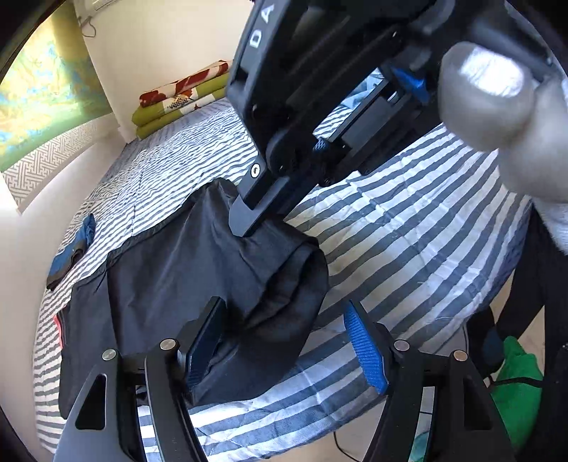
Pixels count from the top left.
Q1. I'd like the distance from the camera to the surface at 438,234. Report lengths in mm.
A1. 153 millimeters

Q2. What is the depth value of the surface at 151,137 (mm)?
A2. 1023 millimeters

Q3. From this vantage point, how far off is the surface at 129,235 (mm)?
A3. 294 millimeters

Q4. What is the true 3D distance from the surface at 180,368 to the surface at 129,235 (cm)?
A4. 32.1 centimeters

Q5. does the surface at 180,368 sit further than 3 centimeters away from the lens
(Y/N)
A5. Y

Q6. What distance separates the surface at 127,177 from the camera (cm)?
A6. 54.3 centimeters

